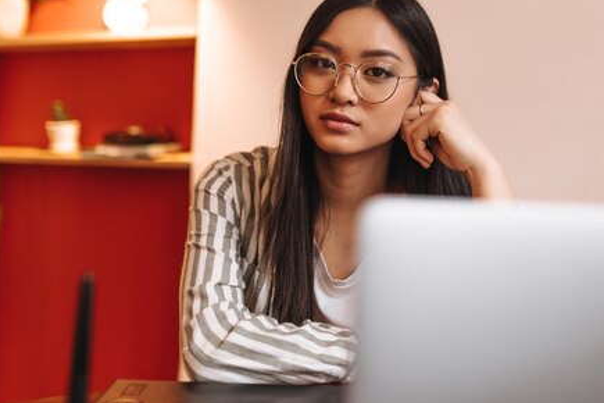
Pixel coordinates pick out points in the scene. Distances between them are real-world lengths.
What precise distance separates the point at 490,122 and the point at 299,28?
0.76 m

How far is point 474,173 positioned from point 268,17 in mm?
1365

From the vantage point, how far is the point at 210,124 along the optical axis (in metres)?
2.77

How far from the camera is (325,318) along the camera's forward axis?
1.64 meters

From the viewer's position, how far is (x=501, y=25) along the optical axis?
2.37 m

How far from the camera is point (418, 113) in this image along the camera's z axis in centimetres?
169

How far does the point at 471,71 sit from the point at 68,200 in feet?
5.94

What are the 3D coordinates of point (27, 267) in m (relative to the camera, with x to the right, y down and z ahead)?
(-1.20, 0.29, 3.34)

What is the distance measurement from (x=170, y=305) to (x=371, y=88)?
1.67m

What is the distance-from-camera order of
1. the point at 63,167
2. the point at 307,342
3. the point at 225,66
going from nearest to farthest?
the point at 307,342
the point at 225,66
the point at 63,167

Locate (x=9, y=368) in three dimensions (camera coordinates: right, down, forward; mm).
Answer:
(-1281, 732, 3377)

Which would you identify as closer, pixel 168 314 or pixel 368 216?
pixel 368 216

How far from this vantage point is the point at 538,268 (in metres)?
0.54

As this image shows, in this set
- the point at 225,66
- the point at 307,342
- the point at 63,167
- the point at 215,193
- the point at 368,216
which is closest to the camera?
the point at 368,216

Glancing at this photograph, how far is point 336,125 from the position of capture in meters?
1.63

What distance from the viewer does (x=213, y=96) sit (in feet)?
9.07

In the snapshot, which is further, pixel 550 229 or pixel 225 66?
pixel 225 66

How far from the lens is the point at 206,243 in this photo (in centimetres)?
154

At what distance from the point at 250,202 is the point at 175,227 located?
1.40 meters

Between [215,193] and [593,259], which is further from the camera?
[215,193]

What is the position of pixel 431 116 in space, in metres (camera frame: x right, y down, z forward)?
(0.28, -0.19, 1.63)

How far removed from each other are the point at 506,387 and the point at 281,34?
2.24 metres

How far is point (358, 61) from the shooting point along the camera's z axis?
1.63 metres
